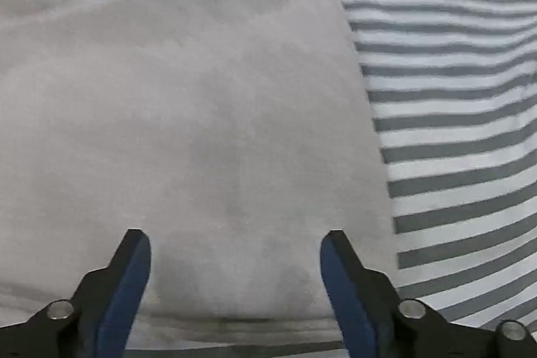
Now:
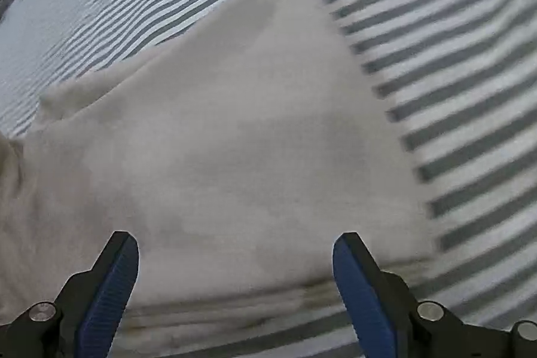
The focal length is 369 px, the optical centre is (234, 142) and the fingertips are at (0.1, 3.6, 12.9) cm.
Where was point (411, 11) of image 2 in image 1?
[415, 55]
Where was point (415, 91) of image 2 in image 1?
[404, 139]
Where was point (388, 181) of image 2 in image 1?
[364, 224]
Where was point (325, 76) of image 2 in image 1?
[327, 87]
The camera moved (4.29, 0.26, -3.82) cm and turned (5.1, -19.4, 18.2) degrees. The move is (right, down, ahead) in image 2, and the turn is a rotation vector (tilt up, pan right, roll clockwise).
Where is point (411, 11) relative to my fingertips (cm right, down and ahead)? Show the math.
Match in image 1: (415, 55)
Lens distortion: noticeable, but triangulation still works here
Corrected for the turn = (415, 55) rotated by (-5.1, 19.4, -18.2) degrees = (554, -15)
Disparity in x = 554 − 411 = 143 px
Pixels from centre = 554 − 234 = 320 px
Depth = (focal length × move right − pixels from centre × move ahead) ÷ disparity = (369 × 4.29 − 320 × (-3.82)) ÷ 143 = (1583.01 − (-1222.4)) ÷ 143 = 2805.41 ÷ 143 = 19.6 cm
Right of the camera ≈ 10.9 cm
Down from the camera ≈ -8.0 cm
Offset = (right, down, depth) − fingertips = (10.9, -8.0, 19.6) − (0.1, 3.6, 12.9) = (10.8, -11.6, 6.7) cm
If I closed now, would that point be between the fingertips? no
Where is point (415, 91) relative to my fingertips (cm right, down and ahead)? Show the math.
Match in image 1: (404, 139)
Lens distortion: noticeable, but triangulation still works here
Corrected for the turn = (404, 139) rotated by (-5.1, 19.4, -18.2) degrees = (581, 85)
Disparity in x = 581 − 415 = 166 px
Pixels from centre = 581 − 234 = 347 px
Depth = (focal length × move right − pixels from centre × move ahead) ÷ disparity = (369 × 4.29 − 347 × (-3.82)) ÷ 166 = (1583.01 − (-1325.54)) ÷ 166 = 2908.55 ÷ 166 = 17.5 cm
Right of the camera ≈ 9.5 cm
Down from the camera ≈ -2.7 cm
Offset = (right, down, depth) − fingertips = (9.5, -2.7, 17.5) − (0.1, 3.6, 12.9) = (9.4, -6.3, 4.6) cm
If I closed now, would that point be between the fingertips? no
